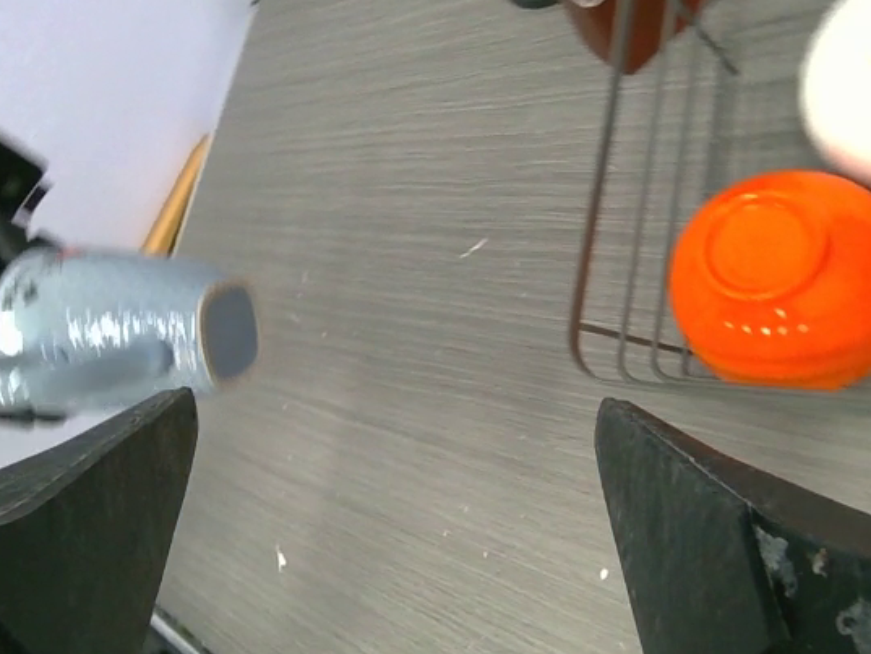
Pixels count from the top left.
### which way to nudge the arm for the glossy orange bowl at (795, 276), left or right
right

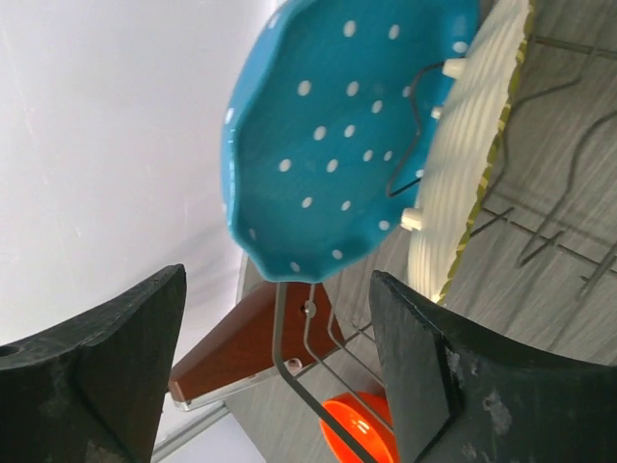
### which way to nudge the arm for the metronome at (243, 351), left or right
left

